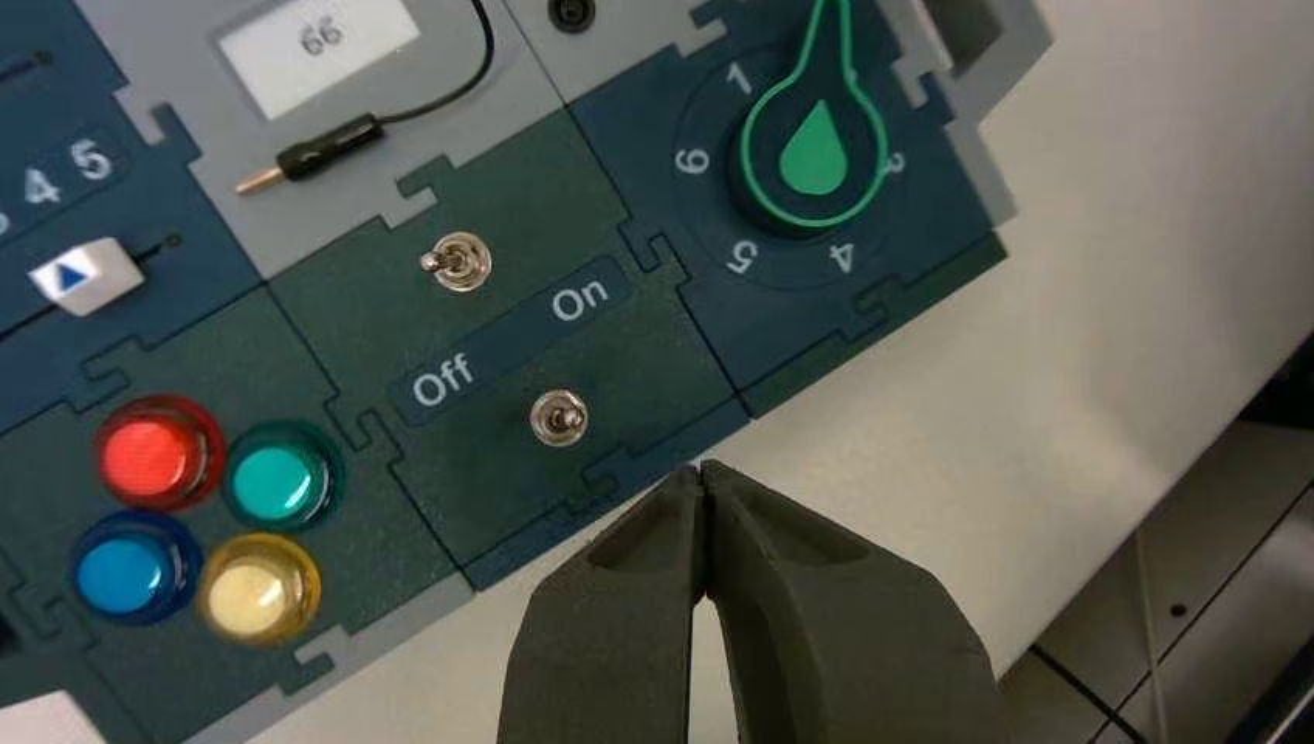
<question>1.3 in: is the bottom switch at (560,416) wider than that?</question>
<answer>No</answer>
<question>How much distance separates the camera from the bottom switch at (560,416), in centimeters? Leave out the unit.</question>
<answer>19.5</answer>
